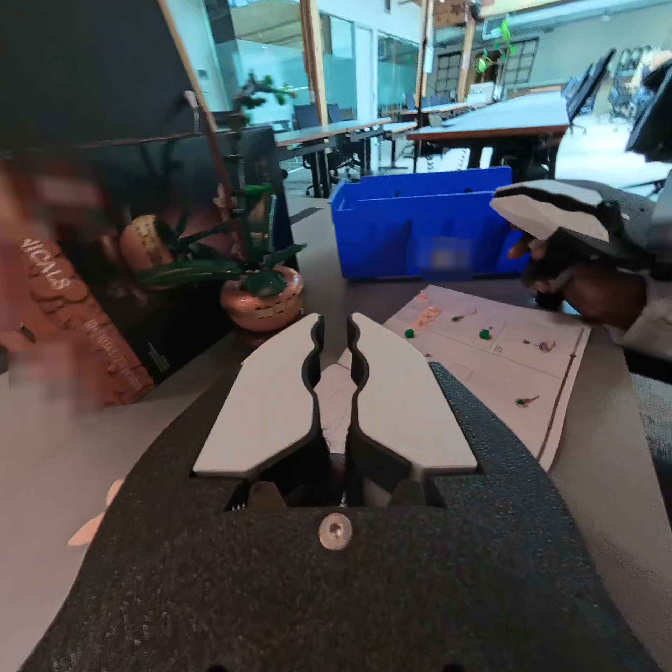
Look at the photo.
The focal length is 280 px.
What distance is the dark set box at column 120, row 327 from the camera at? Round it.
About 9 inches

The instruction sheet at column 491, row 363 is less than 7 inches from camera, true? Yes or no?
No

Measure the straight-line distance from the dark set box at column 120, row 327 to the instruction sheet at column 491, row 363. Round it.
About 13 inches

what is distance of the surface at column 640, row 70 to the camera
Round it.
About 163 inches

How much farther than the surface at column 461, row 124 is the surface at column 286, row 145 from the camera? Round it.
About 21 inches

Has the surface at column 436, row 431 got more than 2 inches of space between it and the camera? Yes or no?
Yes

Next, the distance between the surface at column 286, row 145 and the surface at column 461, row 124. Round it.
About 51 inches

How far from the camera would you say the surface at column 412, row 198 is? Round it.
About 13 inches

